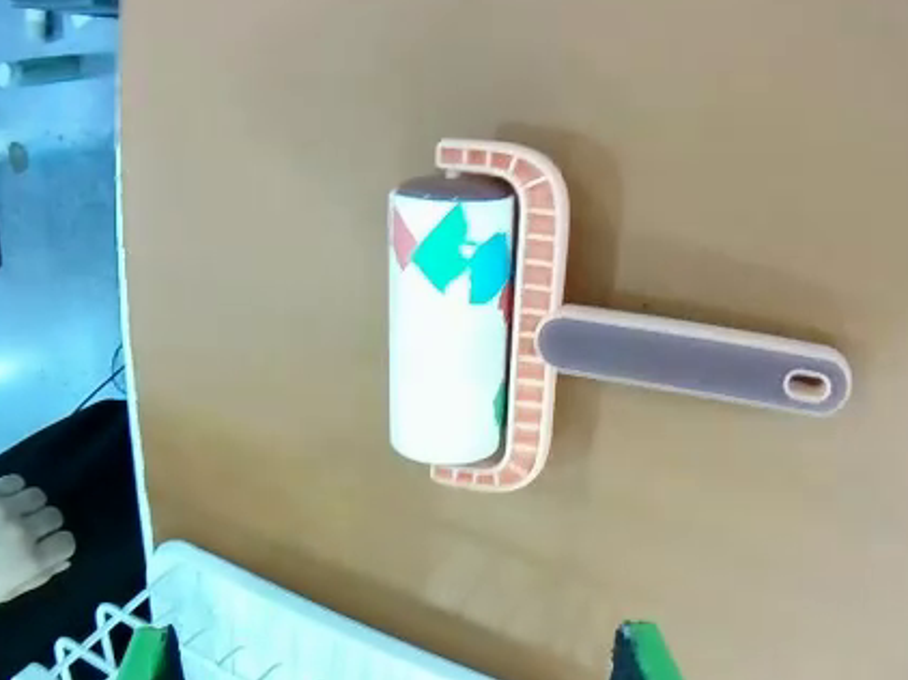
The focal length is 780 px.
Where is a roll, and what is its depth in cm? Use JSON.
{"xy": [450, 222], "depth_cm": 26.2}
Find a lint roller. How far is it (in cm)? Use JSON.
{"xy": [483, 330], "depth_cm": 28.2}
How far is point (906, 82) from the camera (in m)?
0.209
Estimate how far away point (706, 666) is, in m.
0.341
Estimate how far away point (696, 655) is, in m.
0.341
